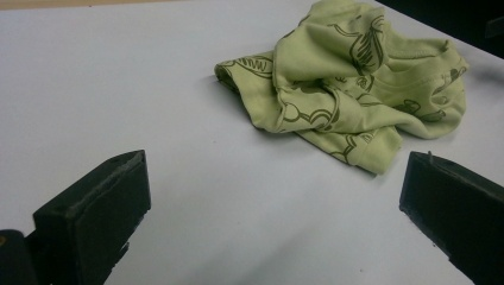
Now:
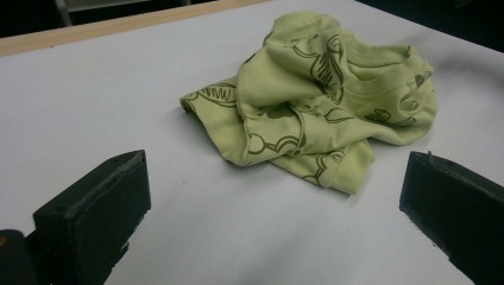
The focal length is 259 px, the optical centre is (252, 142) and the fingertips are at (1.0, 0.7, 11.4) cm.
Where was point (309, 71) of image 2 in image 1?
[349, 50]
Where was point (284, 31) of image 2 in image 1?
[321, 15]
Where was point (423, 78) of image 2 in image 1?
[458, 74]
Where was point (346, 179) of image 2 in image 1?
[375, 159]
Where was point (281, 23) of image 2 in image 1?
[318, 7]
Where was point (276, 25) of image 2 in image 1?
[313, 9]
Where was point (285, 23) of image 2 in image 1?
[323, 8]
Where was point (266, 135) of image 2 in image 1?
[301, 106]
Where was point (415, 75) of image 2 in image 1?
[451, 69]
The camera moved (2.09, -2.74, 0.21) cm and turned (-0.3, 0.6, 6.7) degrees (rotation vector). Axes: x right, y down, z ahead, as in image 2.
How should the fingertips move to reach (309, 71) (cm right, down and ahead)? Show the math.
Same point in image 1: (349, 50)
Lens distortion: small
With the camera's turn undone = (349, 50) rotated by (0.3, -0.6, -6.7) degrees = (335, 38)
Shift in y = 38 - 71 = -33 px
Pixels from centre = 38 - 142 = -104 px
Depth = (focal length × move down - pixels from centre × move ahead) / shift = (259 × (-2.74) - (-104) × 0.21) / (-33) = (-709.66 - (-21.84)) / (-33) = -687.82 / (-33) = 20.8 cm
Right of the camera ≈ 4.7 cm
Down from the camera ≈ -5.8 cm
Offset = (right, down, depth) - fingertips = (4.7, -5.8, 20.8) - (1.0, 0.7, 11.4) = (3.7, -6.5, 9.4) cm
Between the fingers? no
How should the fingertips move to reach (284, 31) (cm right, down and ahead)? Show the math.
Same point in image 1: (321, 15)
Lens distortion: small
With the camera's turn undone = (321, 15) rotated by (0.3, -0.6, -6.7) degrees = (303, 7)
Shift in y = 7 - 31 = -24 px
Pixels from centre = 7 - 142 = -135 px
Depth = (focal length × move down - pixels from centre × move ahead) / shift = (259 × (-2.74) - (-135) × 0.21) / (-24) = (-709.66 - (-28.35)) / (-24) = -681.31 / (-24) = 28.4 cm
Right of the camera ≈ 3.6 cm
Down from the camera ≈ -12.3 cm
Offset = (right, down, depth) - fingertips = (3.6, -12.3, 28.4) - (1.0, 0.7, 11.4) = (2.6, -13.0, 17.0) cm
Between the fingers? no
